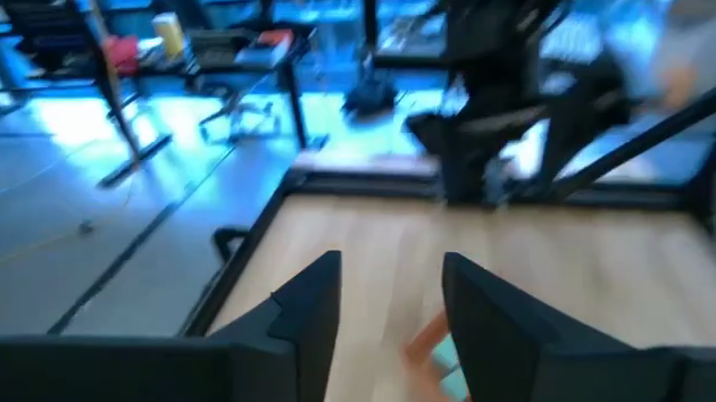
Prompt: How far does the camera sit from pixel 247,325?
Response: It's about 63 mm away.

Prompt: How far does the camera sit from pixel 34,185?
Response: It's about 2794 mm away.

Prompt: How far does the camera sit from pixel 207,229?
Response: It's about 2142 mm away.

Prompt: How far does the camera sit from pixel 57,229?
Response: It's about 2294 mm away.

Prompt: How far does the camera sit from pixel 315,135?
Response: It's about 2786 mm away.

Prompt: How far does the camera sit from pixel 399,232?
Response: It's about 639 mm away.

